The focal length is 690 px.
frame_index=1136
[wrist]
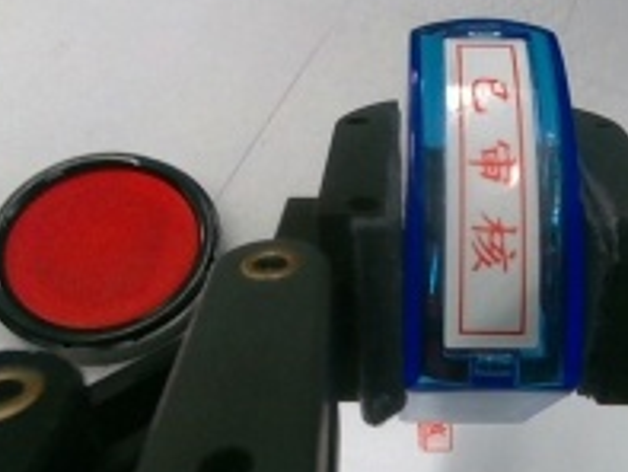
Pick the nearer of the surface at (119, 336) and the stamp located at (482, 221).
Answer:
The stamp located at (482, 221).
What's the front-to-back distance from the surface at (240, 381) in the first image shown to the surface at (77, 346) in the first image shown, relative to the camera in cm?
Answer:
14.2 cm.
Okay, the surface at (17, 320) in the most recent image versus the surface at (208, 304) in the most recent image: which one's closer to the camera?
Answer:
The surface at (208, 304) in the most recent image.
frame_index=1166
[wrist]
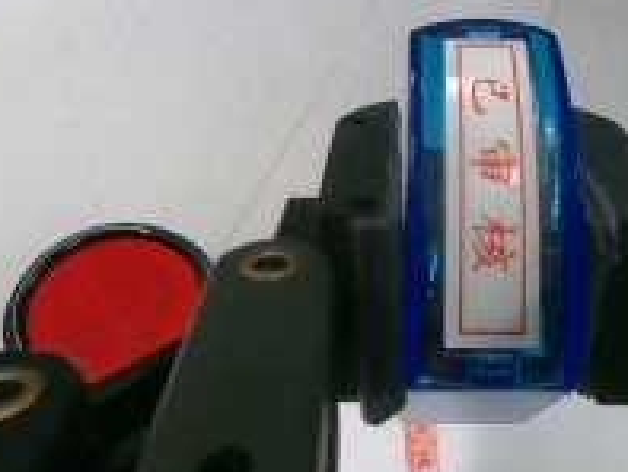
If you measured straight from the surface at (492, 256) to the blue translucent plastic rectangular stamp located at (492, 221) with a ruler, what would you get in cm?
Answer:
0.5 cm.
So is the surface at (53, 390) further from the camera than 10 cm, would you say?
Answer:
Nope.
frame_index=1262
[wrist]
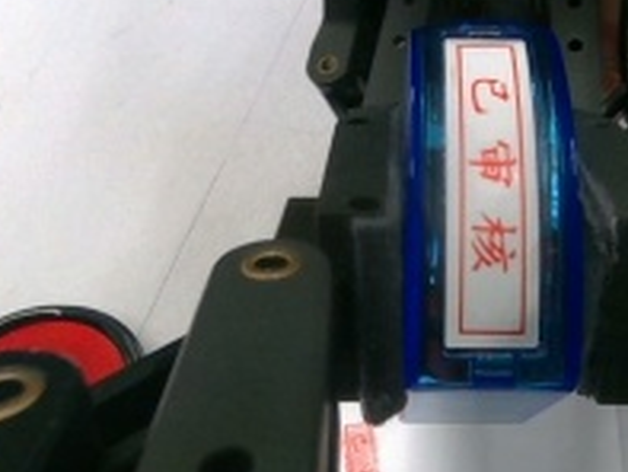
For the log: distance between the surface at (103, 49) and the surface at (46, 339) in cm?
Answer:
18.0 cm.
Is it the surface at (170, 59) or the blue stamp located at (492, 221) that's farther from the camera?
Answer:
The surface at (170, 59).
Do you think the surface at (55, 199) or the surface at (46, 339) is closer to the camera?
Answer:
The surface at (46, 339).
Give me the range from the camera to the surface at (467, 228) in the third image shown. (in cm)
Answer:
10.1 cm.
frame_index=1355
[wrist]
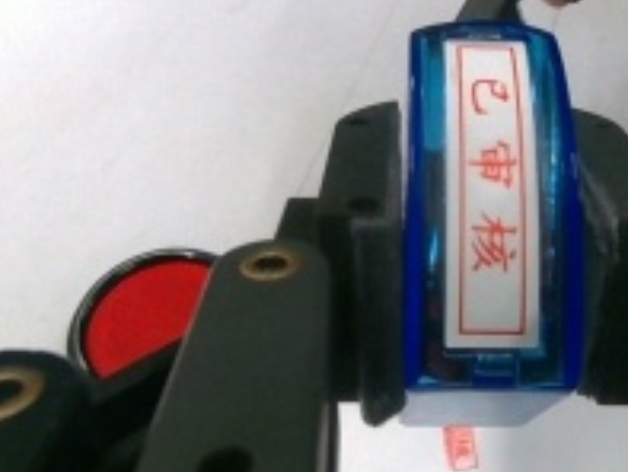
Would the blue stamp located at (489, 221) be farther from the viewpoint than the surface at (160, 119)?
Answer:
Nope.
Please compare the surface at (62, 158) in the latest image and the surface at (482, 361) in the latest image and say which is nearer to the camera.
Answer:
The surface at (482, 361) in the latest image.
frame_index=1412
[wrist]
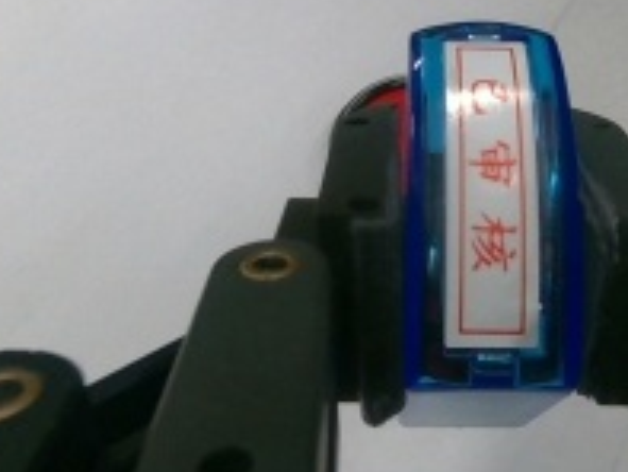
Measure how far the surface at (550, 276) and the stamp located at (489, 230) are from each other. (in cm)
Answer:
1.0 cm.
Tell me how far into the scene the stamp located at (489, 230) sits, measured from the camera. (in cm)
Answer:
9.3 cm.
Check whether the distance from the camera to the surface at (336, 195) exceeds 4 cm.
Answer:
Yep.
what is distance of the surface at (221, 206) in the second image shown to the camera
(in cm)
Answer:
28.6 cm.
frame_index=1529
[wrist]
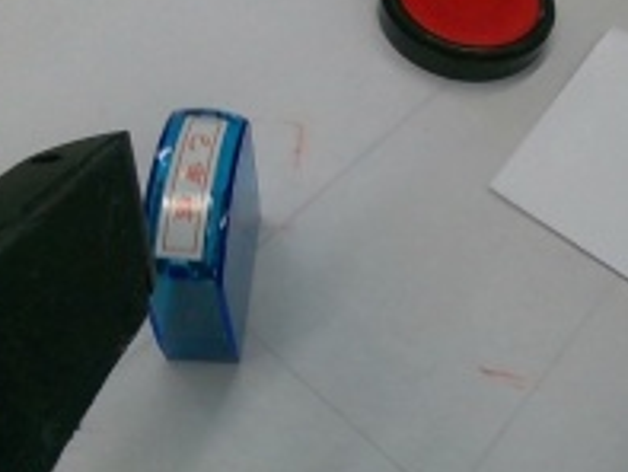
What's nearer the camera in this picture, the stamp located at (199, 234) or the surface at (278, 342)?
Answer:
The stamp located at (199, 234).
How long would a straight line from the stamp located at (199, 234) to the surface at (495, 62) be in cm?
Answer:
14.0 cm.
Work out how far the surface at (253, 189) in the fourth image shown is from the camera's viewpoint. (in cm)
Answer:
31.6 cm.
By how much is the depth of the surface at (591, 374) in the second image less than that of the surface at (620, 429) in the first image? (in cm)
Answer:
11.2 cm.
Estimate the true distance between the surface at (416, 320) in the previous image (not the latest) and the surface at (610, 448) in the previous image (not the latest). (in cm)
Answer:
14.5 cm.
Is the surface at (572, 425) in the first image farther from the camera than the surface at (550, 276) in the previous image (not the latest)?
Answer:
Yep.
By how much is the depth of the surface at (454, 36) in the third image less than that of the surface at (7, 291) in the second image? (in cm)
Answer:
14.7 cm.
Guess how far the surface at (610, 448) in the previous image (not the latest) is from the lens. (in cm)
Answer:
20.4 cm.
